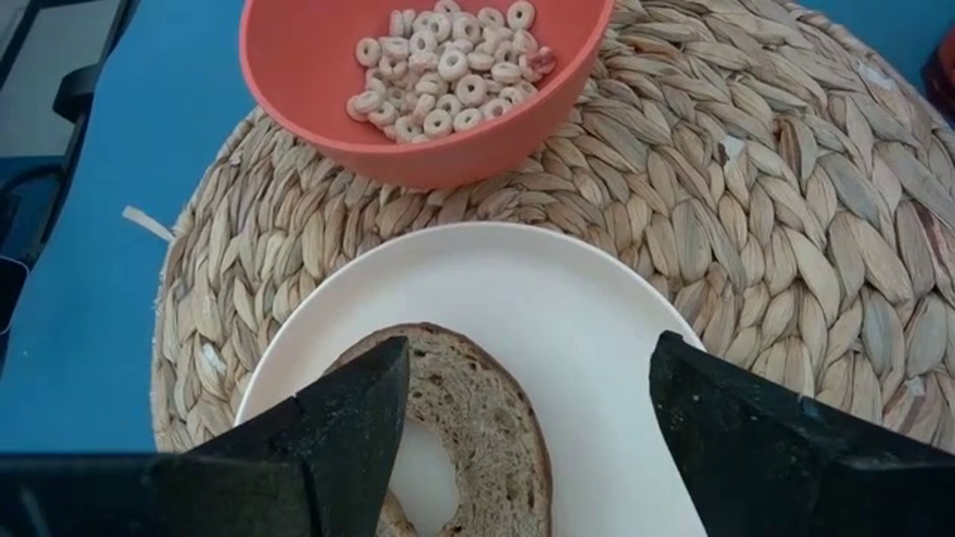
Should the hand be moved left or right to match up with the toast at (469, 403)?
A: left
B: right

A

How far is the toast at (469, 403) beyond where the jaws currently end, along the gripper axis?
A: 0.05 m
B: 0.10 m

A

wrist view, fingers at the toast at (469, 403), up or down?
A: up
B: down

B

